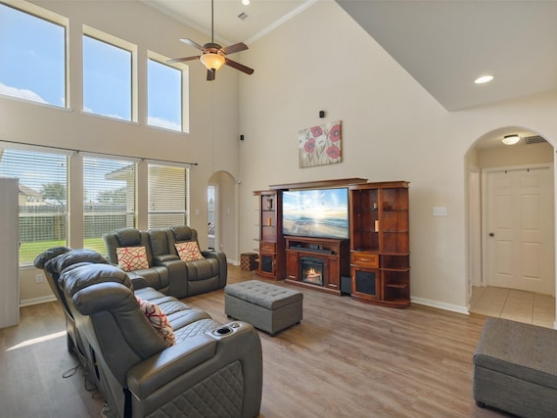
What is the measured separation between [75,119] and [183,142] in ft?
6.48

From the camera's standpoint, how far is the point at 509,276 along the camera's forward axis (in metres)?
4.91

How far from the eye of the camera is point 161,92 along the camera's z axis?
614cm

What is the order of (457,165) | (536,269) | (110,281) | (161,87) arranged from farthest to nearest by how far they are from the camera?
(161,87) → (536,269) → (457,165) → (110,281)

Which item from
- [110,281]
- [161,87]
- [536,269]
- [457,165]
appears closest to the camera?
[110,281]

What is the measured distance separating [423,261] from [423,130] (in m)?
1.95

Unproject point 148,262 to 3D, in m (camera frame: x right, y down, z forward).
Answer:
(-2.09, 0.86, 4.56)

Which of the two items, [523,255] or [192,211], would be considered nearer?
[523,255]

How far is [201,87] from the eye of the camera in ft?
21.6

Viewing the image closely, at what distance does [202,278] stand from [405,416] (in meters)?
3.48

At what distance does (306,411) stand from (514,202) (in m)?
4.98

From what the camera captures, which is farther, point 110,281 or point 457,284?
point 457,284

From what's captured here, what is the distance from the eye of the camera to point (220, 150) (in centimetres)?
692

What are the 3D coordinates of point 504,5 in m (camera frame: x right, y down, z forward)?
(1.36, -1.23, 1.73)

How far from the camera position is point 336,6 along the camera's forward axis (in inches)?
211

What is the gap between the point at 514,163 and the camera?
15.9 ft

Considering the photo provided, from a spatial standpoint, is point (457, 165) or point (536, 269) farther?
point (536, 269)

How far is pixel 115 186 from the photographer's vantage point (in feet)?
17.5

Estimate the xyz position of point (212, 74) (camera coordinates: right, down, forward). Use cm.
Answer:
(-93, -190, 403)

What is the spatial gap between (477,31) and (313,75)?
3.97 meters

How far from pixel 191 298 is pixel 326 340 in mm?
2392

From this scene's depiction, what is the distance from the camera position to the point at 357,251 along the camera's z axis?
4.49 m

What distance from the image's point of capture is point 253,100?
6.94m
